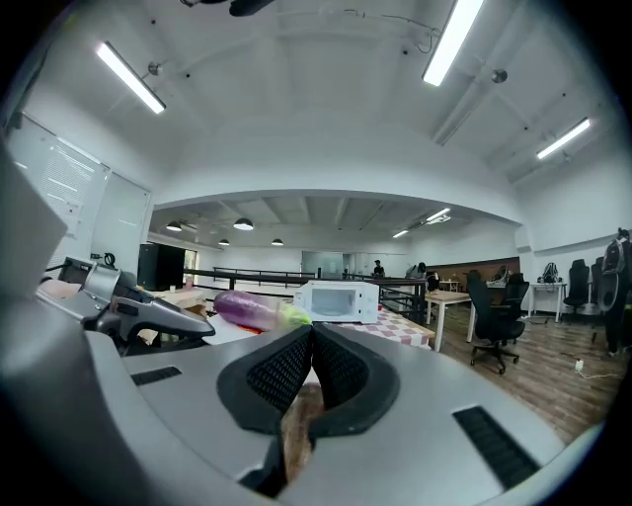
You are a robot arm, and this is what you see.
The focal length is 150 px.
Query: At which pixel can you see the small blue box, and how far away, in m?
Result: not in frame
Query: Is the eggplant further back in the scene than the surface at (x=323, y=194)? Yes or no?
Result: no
